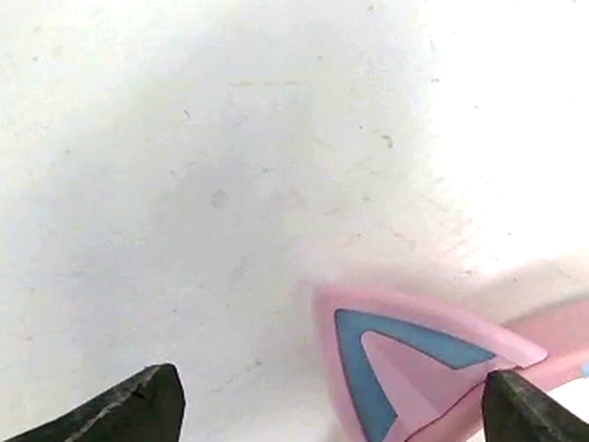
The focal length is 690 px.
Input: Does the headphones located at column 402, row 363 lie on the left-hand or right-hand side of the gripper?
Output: right
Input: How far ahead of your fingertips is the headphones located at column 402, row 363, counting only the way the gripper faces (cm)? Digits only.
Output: 1.4
